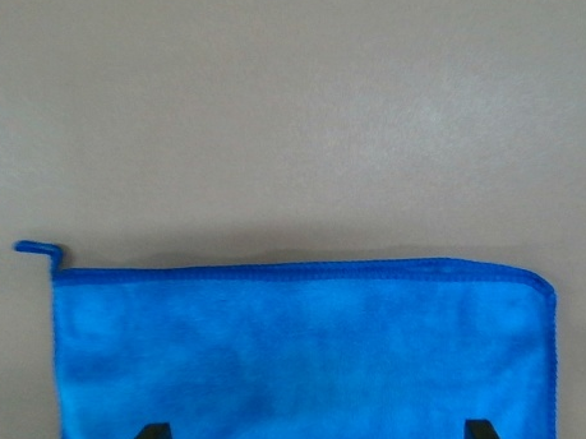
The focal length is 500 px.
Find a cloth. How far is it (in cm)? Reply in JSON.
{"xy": [318, 386], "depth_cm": 27.4}
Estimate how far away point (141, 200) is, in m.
0.269
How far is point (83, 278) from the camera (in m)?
0.266
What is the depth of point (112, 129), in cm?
26.5
